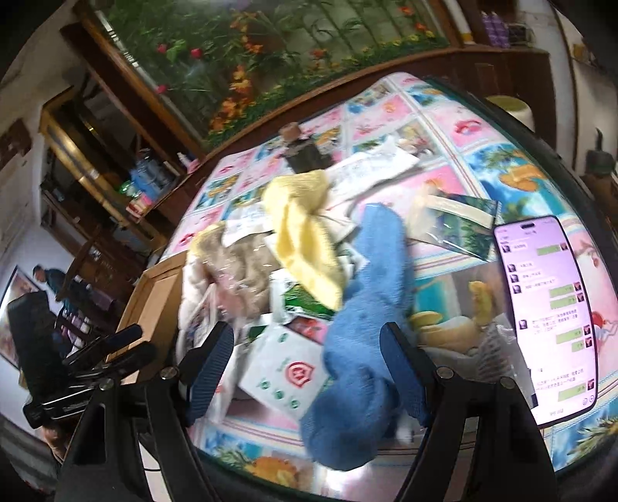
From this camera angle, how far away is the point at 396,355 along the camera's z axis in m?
0.090

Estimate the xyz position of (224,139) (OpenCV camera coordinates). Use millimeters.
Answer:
(-542, -814, 1382)

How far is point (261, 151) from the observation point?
0.681 metres

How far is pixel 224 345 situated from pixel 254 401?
12.1 cm

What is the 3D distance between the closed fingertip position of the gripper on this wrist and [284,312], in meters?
0.085

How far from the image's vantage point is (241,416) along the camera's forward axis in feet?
0.594

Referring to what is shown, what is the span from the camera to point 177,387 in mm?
67

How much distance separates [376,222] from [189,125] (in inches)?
65.96

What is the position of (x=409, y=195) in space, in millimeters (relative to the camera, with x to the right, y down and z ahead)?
(118, -75, 248)

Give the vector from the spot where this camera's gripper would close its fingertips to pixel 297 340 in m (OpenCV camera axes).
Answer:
(-0.008, 0.031, 0.067)

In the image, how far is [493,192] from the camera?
0.181 m

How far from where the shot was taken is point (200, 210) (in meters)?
0.589

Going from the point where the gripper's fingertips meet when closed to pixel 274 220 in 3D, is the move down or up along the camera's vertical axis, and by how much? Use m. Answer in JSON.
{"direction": "up", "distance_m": 0.079}

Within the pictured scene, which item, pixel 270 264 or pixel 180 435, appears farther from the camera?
pixel 270 264

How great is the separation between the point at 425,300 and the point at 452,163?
0.183 m

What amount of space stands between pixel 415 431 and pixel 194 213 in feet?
2.135

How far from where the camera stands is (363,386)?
0.115 metres

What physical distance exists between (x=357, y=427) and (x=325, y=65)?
4.782 feet

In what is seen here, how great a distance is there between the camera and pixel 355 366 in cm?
12.5

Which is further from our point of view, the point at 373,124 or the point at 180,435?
the point at 373,124

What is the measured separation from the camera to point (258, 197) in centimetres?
45.4

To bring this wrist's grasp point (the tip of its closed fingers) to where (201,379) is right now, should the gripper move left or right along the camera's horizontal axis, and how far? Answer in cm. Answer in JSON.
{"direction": "left", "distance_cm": 4.0}

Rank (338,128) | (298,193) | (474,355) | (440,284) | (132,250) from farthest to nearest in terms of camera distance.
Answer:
(132,250) > (338,128) > (298,193) > (440,284) > (474,355)

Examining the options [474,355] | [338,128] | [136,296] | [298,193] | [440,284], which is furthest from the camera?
[338,128]

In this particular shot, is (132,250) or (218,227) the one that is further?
(132,250)

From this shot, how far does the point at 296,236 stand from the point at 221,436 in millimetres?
208

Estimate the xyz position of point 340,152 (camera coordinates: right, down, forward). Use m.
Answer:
(0.063, -0.199, 0.403)
